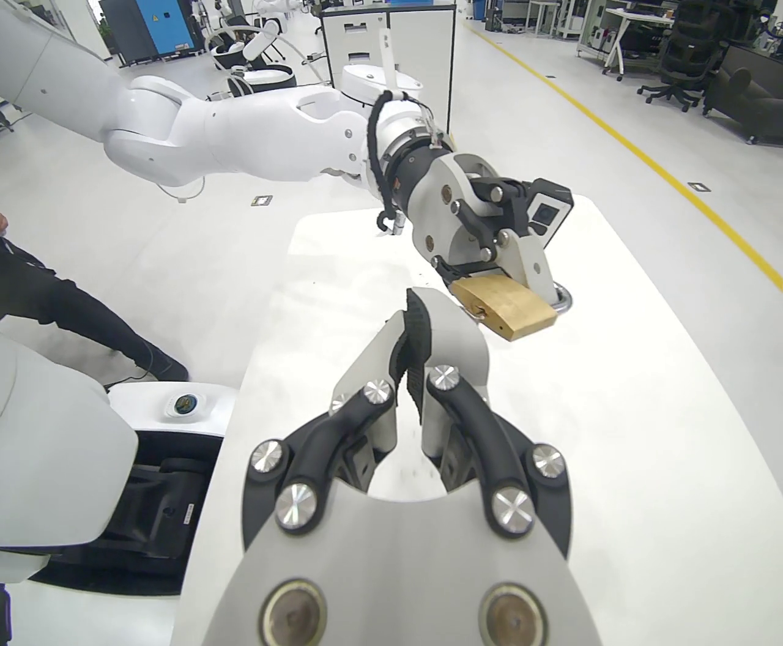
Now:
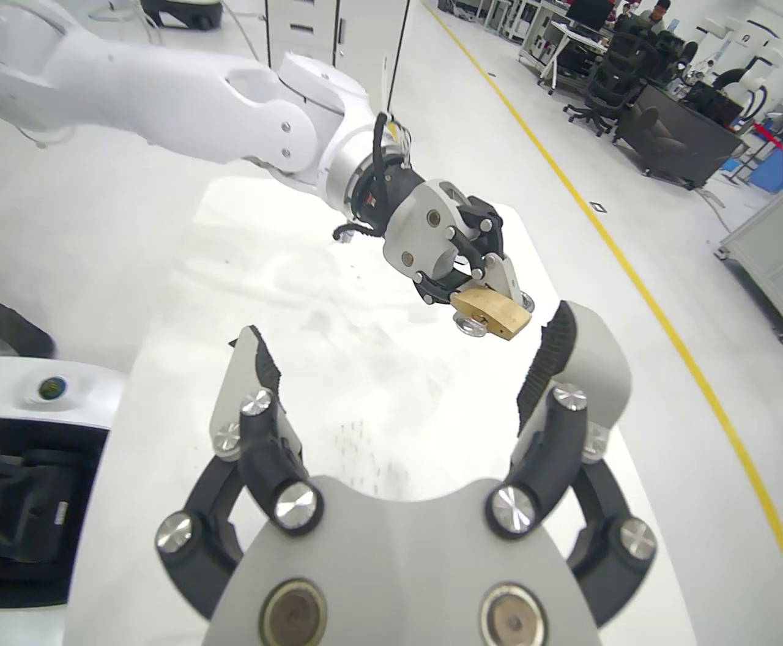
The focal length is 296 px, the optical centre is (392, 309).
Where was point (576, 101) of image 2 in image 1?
[651, 81]
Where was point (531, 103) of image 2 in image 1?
[600, 94]
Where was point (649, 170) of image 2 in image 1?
[755, 137]
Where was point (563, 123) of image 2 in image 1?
[640, 106]
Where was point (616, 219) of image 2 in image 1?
[724, 197]
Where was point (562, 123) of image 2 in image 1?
[639, 107]
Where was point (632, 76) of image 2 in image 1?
[710, 41]
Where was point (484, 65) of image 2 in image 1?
[541, 69]
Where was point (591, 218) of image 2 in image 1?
[692, 200]
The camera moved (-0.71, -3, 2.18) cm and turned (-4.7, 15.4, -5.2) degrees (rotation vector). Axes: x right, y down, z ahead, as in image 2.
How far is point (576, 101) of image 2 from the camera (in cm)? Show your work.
Match in image 1: (651, 81)
Lens distortion: too large to triangulate
Depth by eye ≈ 388.4 cm
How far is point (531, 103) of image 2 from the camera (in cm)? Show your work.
Match in image 1: (600, 94)
Lens distortion: too large to triangulate
Depth by eye ≈ 340.3 cm
